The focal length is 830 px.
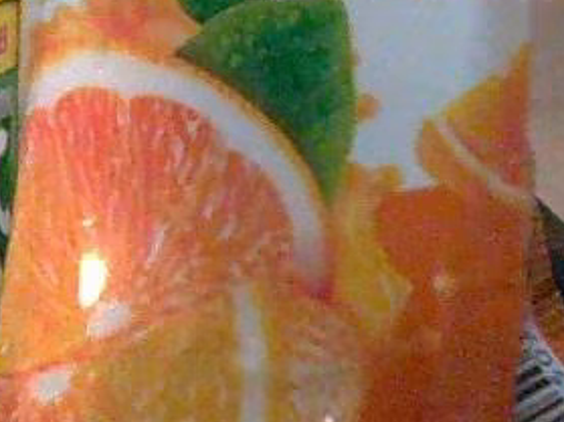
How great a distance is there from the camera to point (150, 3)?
56 millimetres

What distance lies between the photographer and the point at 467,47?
2.34 inches

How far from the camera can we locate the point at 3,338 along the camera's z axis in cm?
5.9

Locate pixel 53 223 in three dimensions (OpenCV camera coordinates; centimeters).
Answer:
(-1.6, 0.1, 5.8)

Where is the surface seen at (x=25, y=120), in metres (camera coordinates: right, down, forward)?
(-0.020, -0.007, 0.061)

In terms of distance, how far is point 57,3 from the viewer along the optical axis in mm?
60

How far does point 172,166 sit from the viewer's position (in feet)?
0.184

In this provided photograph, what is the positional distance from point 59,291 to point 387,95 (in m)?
0.027

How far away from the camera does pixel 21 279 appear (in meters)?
0.059

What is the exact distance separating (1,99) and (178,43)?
18mm

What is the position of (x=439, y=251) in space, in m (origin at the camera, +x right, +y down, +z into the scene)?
(0.011, 0.003, 0.059)

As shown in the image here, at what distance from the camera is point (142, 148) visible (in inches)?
2.22

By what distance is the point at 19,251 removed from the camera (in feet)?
0.195

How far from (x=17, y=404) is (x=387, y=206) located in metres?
0.029

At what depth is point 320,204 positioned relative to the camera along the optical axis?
0.057 metres
